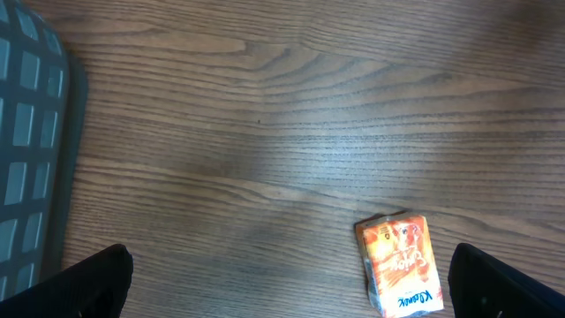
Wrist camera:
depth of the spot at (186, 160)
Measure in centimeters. 25.0cm
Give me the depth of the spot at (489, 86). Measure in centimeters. 25.4cm
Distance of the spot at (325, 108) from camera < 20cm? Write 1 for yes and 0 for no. 0
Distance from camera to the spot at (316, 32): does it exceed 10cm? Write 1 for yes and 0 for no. 1
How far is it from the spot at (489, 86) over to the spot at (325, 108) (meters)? 0.149m
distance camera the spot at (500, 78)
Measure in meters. 0.254m
